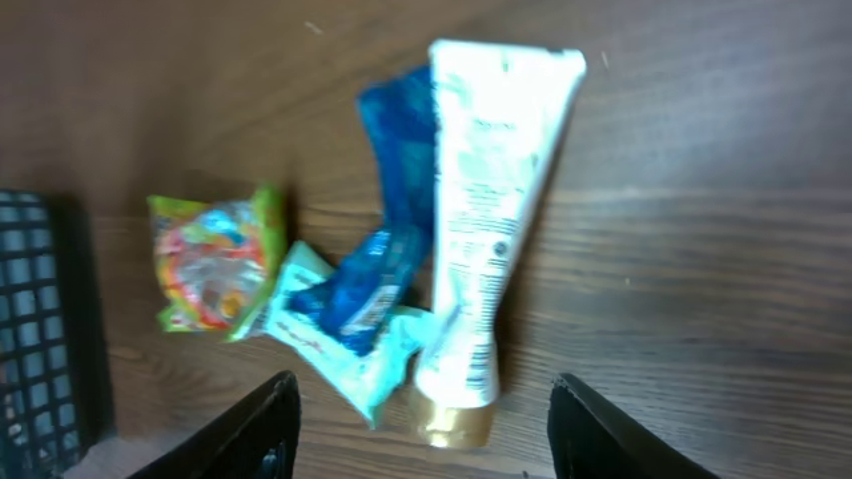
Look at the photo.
**If the white tube tows the blue wrapper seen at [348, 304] behind it, which way is the pair heading in the image, right or left?**
Right.

**Answer false or true: in the wrist camera view, the gripper is to the right of the white tube.**
False.

**Trimming the image from the bottom edge upward, which of the blue wrapper or the white tube stays visible longer?**
The white tube.

**If the gripper and the blue wrapper were listed in the camera's left-to-right order, would the blue wrapper come last?**
No.

